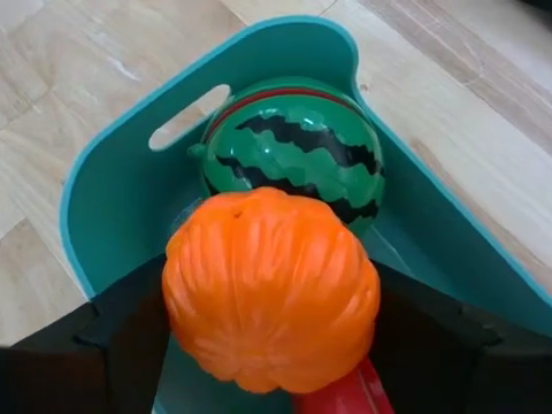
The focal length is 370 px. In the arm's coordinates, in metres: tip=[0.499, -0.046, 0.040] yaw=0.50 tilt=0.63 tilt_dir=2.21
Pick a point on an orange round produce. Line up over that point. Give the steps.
Orange round produce: pixel (271, 293)
Spot straight below the gripper: (267, 275)
Gap right in the image ≈ 0.002 m
Gap up in the image ≈ -0.008 m
Image right, in the arm's axes = (cos(yaw), sin(yaw)) = (cos(0.50), sin(0.50)) = (0.878, 0.479)
Image up, in the arm's axes = (-sin(yaw), cos(yaw)) = (-0.479, 0.878)
Move = gap right × image right + gap up × image up = 0.002 × (0.878, 0.479) + (-0.008) × (-0.479, 0.878) = (0.006, -0.006) m
Goal = tip + move = (0.499, -0.046) + (0.006, -0.006) = (0.505, -0.052) m
Distance to move = √(0.006² + (-0.006)²) = 0.008 m
Already lined up (within 0.02 m)? 0.008 < 0.02, so yes
